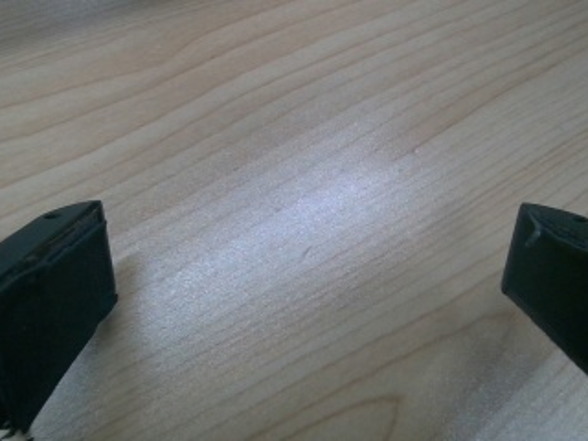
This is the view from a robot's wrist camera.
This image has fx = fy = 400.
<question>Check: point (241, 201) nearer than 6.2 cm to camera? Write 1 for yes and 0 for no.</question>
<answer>0</answer>
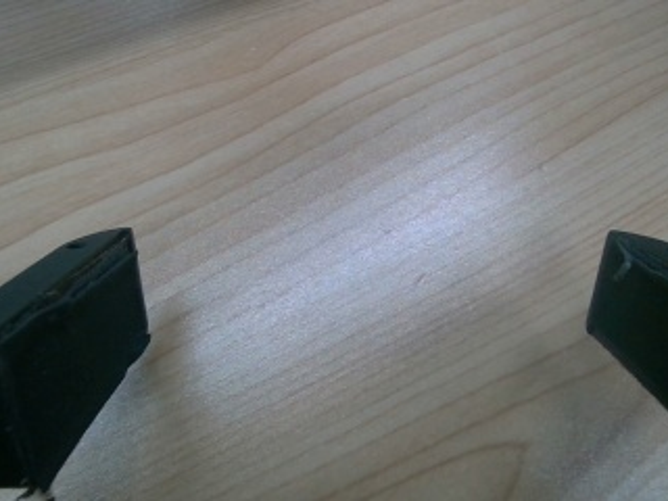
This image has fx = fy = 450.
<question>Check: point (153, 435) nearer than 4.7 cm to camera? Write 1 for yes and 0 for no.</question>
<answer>0</answer>
